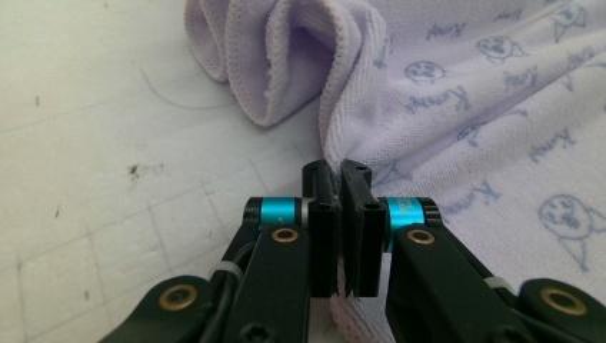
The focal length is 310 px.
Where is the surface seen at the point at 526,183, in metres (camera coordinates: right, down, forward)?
(0.082, 0.005, 0.114)

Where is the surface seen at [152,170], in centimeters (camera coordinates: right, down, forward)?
(-5.7, 0.0, 11.6)

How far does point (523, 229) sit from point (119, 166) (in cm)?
14.2

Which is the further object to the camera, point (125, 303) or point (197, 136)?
point (197, 136)

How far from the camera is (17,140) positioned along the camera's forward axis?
0.385 feet

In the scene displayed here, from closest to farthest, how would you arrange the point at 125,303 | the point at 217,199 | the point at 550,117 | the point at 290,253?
the point at 290,253
the point at 125,303
the point at 217,199
the point at 550,117

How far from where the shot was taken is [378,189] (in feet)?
0.346

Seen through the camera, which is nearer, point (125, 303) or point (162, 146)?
point (125, 303)

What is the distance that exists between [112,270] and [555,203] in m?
0.149

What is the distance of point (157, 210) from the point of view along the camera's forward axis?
108 mm

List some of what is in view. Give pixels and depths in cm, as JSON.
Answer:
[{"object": "cloth", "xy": [458, 107], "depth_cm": 12.2}]

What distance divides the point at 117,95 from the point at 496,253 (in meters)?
0.156

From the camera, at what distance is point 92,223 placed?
0.339 ft

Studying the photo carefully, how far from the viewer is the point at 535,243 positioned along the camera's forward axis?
3.81 inches

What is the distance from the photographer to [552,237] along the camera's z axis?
0.098 m

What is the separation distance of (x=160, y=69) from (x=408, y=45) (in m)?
0.120

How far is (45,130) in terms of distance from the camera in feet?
0.396

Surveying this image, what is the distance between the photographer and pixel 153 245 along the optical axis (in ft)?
0.333
